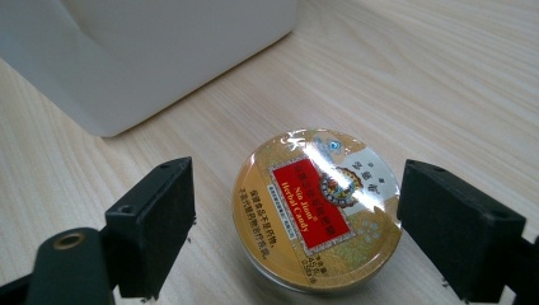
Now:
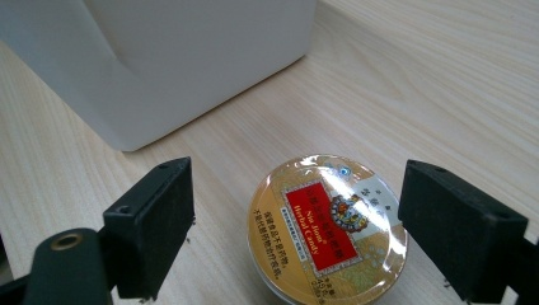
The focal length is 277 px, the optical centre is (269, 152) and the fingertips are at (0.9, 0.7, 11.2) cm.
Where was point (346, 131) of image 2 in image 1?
[336, 106]
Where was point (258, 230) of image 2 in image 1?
[244, 210]
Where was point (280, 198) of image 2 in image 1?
[266, 176]
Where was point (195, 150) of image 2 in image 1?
[178, 133]
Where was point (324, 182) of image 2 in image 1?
[313, 157]
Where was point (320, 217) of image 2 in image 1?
[309, 193]
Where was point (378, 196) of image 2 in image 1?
[370, 169]
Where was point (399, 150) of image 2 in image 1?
[392, 124]
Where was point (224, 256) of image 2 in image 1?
[211, 240]
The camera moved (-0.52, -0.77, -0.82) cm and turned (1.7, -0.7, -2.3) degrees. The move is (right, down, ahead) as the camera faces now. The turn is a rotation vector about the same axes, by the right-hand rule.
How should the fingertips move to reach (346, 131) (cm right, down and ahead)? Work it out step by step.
Match in image 1: (336, 106)
Lens distortion: small
Without the rotation = (336, 106) rotated by (-1.7, 0.7, 2.3) degrees = (341, 117)
Shift in y = 117 - 131 = -14 px
Pixels from centre = 117 - 152 = -35 px
Depth = (focal length × move down - pixels from centre × move ahead) / shift = (277 × (-0.77) - (-35) × (-0.82)) / (-14) = (-213.29 - 28.7) / (-14) = -241.99 / (-14) = 17.3 cm
Right of the camera = (x - centre x) × depth / focal length = (346 - 269) × 17.3 / 277 = 4.8 cm
Down from the camera = (y - centre y) × depth / focal length = (131 - 152) × 17.3 / 277 = -1.3 cm
From the fingertips = (right, down, depth) - fingertips = (4.8, -1.3, 17.3) - (0.9, 0.7, 11.2) = (3.9, -2.0, 6.1) cm
If I closed now, would that point be between the fingertips? no
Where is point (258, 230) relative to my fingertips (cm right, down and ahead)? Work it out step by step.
Match in image 1: (244, 210)
Lens distortion: small
Without the rotation = (244, 210) rotated by (-1.7, 0.7, 2.3) degrees = (245, 218)
Shift in x = 245 - 258 = -13 px
Pixels from centre = 245 - 269 = -24 px
Depth = (focal length × move right - pixels from centre × move ahead) / shift = (277 × (-0.52) - (-24) × (-0.82)) / (-13) = (-144.04 - 19.68) / (-13) = -163.72 / (-13) = 12.6 cm
Right of the camera = (x - centre x) × depth / focal length = (258 - 269) × 12.6 / 277 = -0.5 cm
Down from the camera = (y - centre y) × depth / focal length = (230 - 152) × 12.6 / 277 = 3.5 cm
From the fingertips = (right, down, depth) - fingertips = (-0.5, 3.5, 12.6) - (0.9, 0.7, 11.2) = (-1.4, 2.8, 1.4) cm
If I closed now, would that point be between the fingertips? no
